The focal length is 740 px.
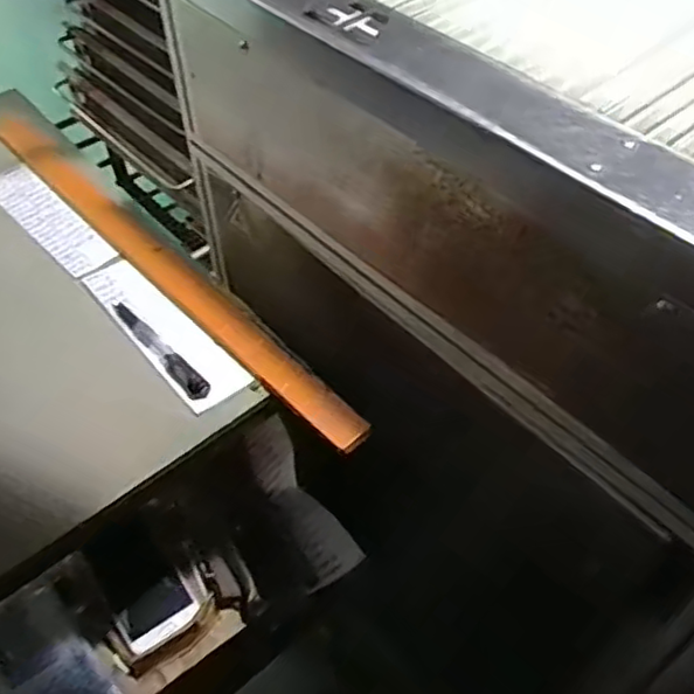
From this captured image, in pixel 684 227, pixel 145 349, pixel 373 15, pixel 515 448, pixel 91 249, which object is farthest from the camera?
pixel 515 448

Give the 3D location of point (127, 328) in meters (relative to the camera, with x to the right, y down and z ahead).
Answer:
(-0.205, -0.017, 0.691)

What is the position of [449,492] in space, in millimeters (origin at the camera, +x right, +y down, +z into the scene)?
(147, 208, 1058)

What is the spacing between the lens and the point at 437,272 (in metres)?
0.520

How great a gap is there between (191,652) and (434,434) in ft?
1.446

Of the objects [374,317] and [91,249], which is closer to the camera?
[91,249]

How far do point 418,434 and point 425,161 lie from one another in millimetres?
602

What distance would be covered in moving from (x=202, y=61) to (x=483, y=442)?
2.092 feet

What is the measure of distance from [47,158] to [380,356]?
0.470 metres

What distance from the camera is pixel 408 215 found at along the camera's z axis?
0.511m

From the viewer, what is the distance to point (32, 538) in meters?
0.626

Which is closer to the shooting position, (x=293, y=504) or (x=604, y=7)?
(x=604, y=7)

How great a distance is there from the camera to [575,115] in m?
0.416

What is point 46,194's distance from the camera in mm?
820

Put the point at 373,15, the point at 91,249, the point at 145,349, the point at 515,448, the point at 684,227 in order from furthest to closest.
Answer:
the point at 515,448, the point at 91,249, the point at 145,349, the point at 373,15, the point at 684,227

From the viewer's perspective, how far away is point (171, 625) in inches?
28.53

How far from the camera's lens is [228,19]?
22.26 inches

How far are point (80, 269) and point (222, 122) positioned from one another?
21.7 centimetres

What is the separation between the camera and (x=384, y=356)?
944 millimetres

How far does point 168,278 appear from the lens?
0.730 metres

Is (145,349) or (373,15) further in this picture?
(145,349)

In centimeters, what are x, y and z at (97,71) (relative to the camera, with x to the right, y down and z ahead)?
(-38.8, -42.8, 114.9)

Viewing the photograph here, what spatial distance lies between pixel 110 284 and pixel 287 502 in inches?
11.43
